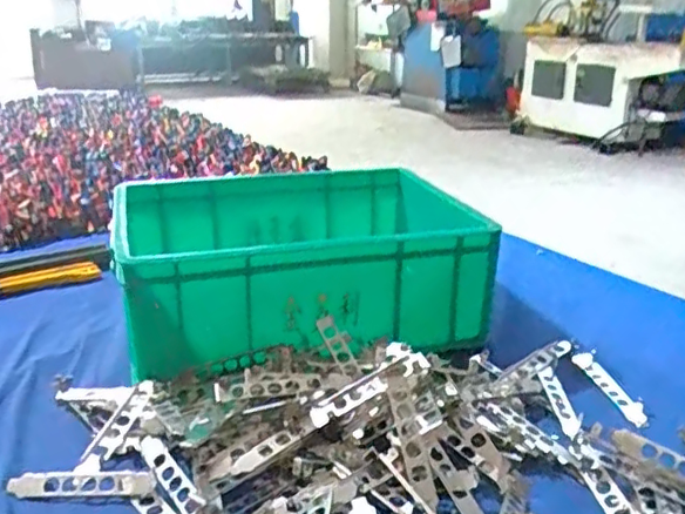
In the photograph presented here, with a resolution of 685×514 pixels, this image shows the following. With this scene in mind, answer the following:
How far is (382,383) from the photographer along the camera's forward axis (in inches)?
23.81

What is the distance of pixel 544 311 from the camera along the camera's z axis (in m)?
0.895

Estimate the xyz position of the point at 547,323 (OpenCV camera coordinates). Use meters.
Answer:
(0.257, 0.083, 0.864)

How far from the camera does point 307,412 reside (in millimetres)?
603

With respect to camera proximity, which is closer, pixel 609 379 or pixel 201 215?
pixel 609 379

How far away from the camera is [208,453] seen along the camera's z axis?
0.585 meters

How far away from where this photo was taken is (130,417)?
63.5cm

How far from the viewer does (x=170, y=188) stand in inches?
37.18

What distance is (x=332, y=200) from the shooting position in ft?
3.300

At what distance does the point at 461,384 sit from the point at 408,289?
0.137 meters

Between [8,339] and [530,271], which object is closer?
[8,339]

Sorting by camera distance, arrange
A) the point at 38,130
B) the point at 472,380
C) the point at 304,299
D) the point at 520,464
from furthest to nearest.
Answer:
the point at 38,130
the point at 304,299
the point at 472,380
the point at 520,464

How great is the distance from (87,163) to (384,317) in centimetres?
109.2

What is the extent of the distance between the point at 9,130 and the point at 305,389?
1825 millimetres

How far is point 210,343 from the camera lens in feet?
2.349

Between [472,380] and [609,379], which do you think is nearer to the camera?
[472,380]

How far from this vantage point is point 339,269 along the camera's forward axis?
0.713m

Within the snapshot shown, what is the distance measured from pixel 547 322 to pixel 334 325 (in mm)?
313

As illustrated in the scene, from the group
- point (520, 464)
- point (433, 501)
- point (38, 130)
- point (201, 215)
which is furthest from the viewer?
point (38, 130)

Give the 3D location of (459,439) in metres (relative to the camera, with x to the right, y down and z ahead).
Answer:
(0.101, 0.158, 0.594)

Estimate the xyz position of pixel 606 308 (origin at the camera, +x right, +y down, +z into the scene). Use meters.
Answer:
(0.350, 0.068, 0.910)

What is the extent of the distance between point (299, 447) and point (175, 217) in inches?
18.29

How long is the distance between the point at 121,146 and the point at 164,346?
1199 mm
